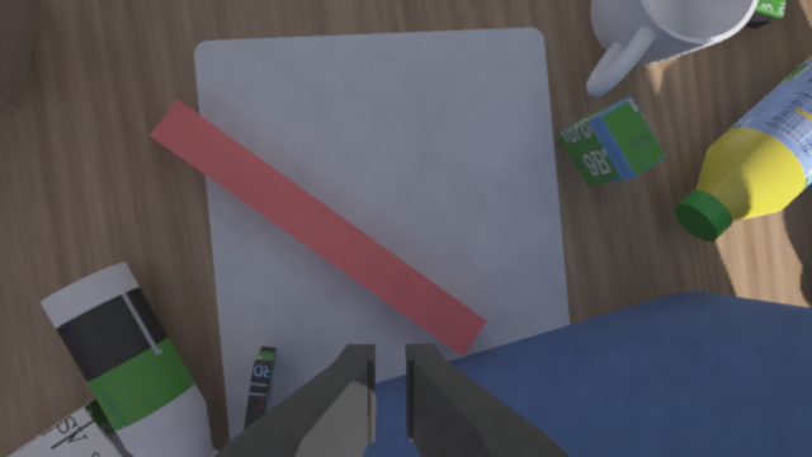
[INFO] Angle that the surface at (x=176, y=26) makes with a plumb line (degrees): 90
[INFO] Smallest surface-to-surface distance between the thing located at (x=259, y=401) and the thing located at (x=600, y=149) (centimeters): 22
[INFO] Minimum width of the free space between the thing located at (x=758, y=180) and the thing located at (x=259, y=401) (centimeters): 26
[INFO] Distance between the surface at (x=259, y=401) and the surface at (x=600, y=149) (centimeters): 23
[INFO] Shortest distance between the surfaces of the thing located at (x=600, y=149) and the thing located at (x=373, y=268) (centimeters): 11
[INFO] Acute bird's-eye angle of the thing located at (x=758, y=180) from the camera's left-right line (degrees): 40
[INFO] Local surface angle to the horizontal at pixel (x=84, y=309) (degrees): 3
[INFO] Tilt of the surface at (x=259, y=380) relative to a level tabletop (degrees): 0
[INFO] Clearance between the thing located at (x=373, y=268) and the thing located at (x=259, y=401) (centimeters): 6
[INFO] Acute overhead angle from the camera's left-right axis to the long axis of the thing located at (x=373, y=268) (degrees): 36
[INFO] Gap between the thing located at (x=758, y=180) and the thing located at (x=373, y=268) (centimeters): 14
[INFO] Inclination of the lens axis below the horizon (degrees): 81
